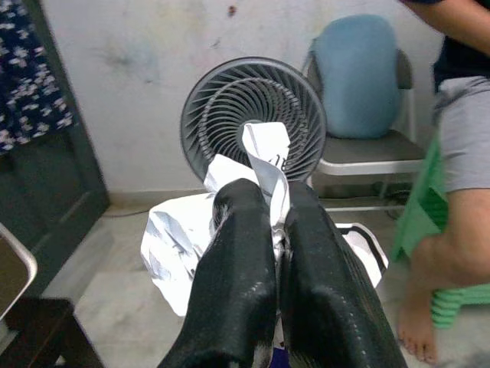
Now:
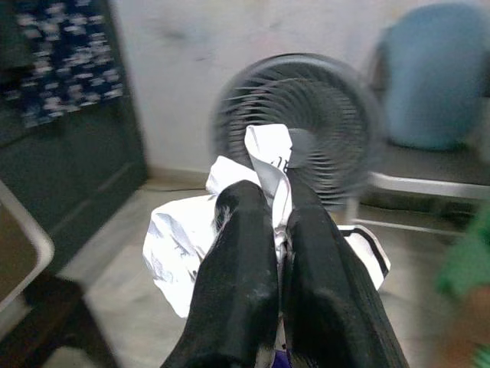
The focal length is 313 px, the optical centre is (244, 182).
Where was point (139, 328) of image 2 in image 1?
[125, 349]
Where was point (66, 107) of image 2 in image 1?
[17, 140]
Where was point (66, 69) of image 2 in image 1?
[14, 101]
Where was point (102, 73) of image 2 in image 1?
[50, 103]
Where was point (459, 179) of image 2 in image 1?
[394, 157]
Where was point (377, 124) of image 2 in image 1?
[319, 110]
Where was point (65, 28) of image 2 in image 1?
[10, 61]
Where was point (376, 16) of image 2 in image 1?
[303, 29]
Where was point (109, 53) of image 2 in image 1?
[54, 83]
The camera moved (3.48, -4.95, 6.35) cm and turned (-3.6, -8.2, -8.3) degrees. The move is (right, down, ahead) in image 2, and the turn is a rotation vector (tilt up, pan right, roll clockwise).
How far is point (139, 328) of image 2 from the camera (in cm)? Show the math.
Same point in image 1: (125, 349)
Lens distortion: small
Without the rotation = (125, 349) rotated by (3.6, 8.2, 8.3) degrees = (157, 303)
Parallax in y = 303 - 328 = -25 px
Pixels from centre = 303 - 182 = 121 px
Depth = (focal length * move down - pixels from centre * move ahead) / parallax = (313 * (-4.95) - 121 * 6.35) / (-25) = (-1549.35 - 768.35) / (-25) = -2317.7 / (-25) = 92.7 cm
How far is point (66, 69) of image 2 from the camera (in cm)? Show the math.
Same point in image 1: (14, 101)
Lens distortion: small
Without the rotation = (14, 101) rotated by (3.6, 8.2, 8.3) degrees = (87, 60)
Parallax in x = 87 - 66 = 21 px
Pixels from centre = 87 - 244 = -157 px
Depth = (focal length * move right - pixels from centre * move ahead) / parallax = (313 * 3.48 - (-157) * 6.35) / 21 = (1089.24 - (-996.95)) / 21 = 2086.19 / 21 = 99.3 cm
